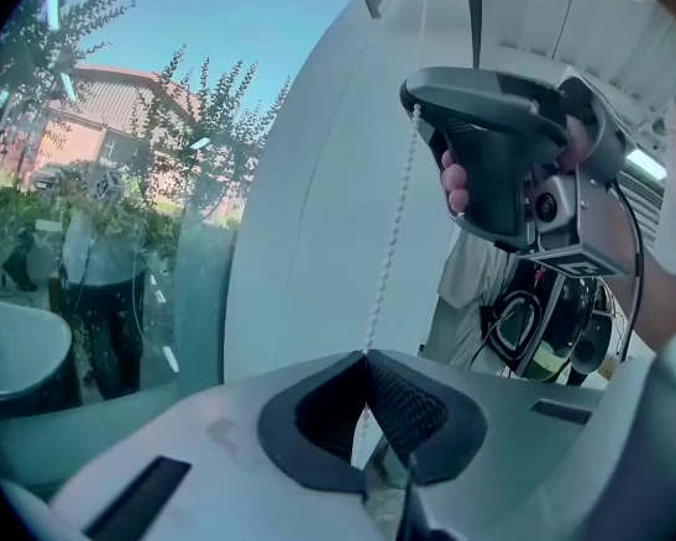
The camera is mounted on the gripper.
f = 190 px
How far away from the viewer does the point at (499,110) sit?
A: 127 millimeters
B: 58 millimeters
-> B
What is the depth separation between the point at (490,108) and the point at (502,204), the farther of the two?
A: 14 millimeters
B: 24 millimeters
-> B
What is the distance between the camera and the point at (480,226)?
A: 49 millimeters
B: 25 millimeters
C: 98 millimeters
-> C
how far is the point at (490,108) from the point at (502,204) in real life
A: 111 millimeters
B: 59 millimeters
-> B
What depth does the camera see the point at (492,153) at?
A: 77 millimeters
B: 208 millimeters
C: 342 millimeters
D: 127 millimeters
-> A
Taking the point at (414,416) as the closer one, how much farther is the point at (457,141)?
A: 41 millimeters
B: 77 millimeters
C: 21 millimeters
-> C
